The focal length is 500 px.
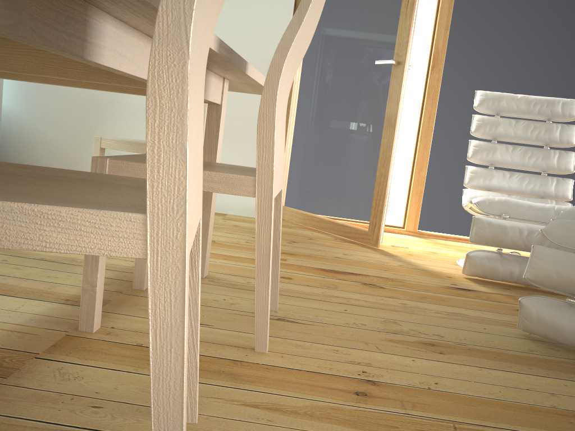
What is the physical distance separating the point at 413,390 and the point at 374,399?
0.39 ft

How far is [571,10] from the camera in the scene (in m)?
3.16

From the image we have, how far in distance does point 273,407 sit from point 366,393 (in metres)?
0.23

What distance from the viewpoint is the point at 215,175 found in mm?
1199

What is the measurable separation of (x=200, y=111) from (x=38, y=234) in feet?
1.03

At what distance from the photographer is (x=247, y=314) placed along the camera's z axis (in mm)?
1505

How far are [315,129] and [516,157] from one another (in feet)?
3.85

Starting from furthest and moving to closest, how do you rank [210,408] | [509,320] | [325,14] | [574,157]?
1. [325,14]
2. [574,157]
3. [509,320]
4. [210,408]

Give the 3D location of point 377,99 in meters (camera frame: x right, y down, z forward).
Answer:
(0.50, -0.56, 2.75)

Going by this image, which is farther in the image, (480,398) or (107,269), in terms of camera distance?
(107,269)

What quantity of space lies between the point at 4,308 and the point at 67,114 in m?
2.28

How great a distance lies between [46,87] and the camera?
10.8ft

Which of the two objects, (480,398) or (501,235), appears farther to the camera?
(501,235)

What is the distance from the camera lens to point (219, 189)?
1.20m

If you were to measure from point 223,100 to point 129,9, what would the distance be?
0.89 meters

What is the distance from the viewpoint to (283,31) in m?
3.15

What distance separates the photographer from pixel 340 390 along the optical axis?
111cm

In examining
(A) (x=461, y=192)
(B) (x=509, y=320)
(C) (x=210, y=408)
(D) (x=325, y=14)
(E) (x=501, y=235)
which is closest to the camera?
(C) (x=210, y=408)

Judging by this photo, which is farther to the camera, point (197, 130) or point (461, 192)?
point (461, 192)

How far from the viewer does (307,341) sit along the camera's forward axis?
1.36 meters

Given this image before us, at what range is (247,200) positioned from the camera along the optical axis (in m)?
3.29

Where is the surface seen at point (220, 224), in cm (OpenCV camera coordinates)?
(-39, 14, 290)

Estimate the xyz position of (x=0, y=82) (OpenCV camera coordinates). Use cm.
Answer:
(-181, -74, 314)
